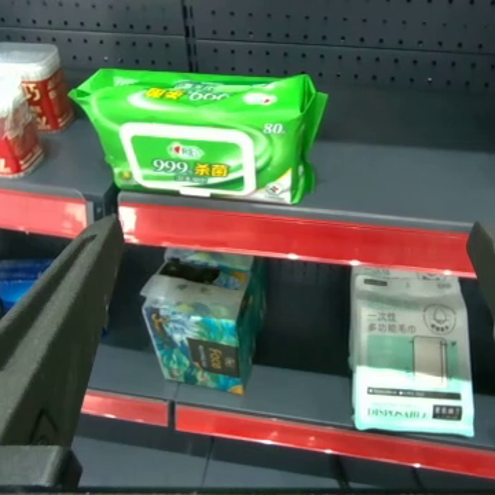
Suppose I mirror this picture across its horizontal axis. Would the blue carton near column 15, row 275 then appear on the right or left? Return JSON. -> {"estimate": "left"}
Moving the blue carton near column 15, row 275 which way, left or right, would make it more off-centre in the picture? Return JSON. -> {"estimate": "left"}
